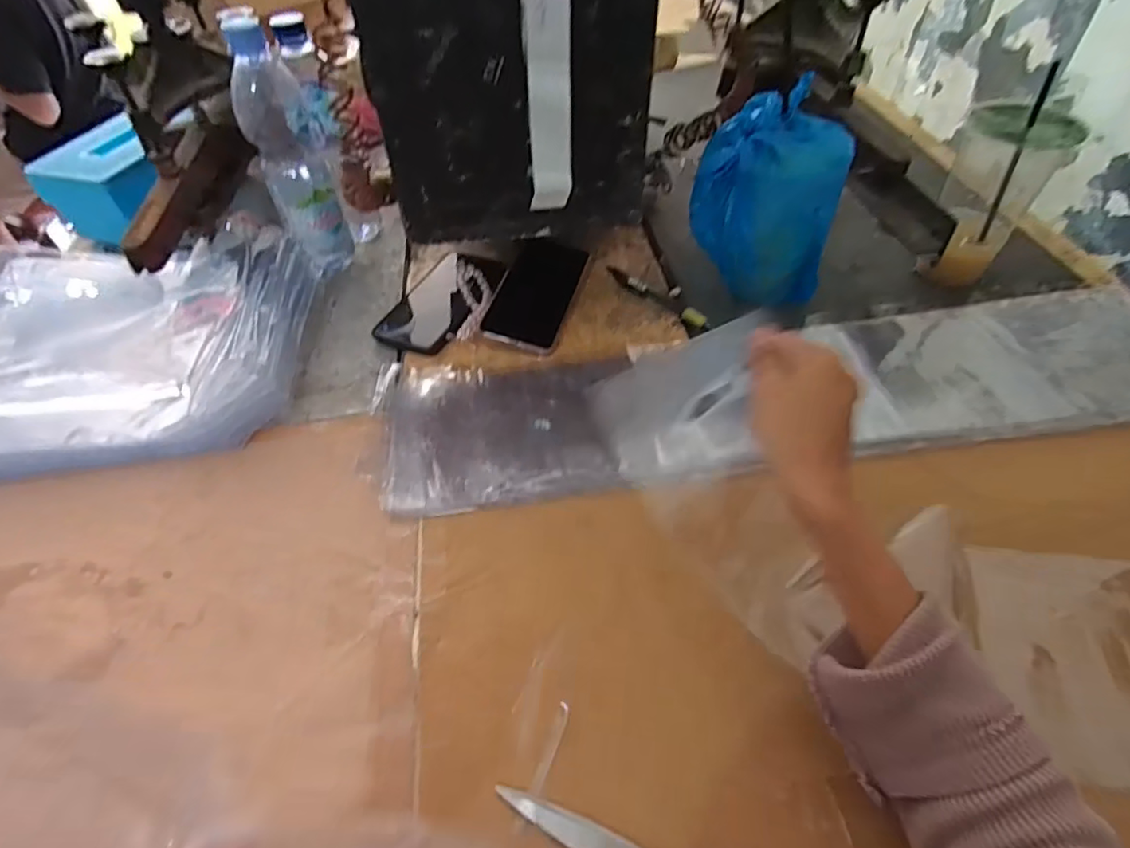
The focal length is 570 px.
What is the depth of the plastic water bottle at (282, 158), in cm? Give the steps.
Edges: (227, 11), (342, 270)
Real size: about 28.9 cm
Size in the image = sqrt((342 - 227)^2 + (270 - 11)^2) = 283 px
Distance = focal length * real size / size in the image = 570 * 28.9 / 283 = 58.2 cm
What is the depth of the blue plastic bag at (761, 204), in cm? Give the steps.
Edges: (810, 71), (744, 303)
Real size: about 22.6 cm
Size in the image = sqrt((810 - 744)^2 + (303 - 71)^2) = 241 px
Distance = focal length * real size / size in the image = 570 * 22.6 / 241 = 53.5 cm
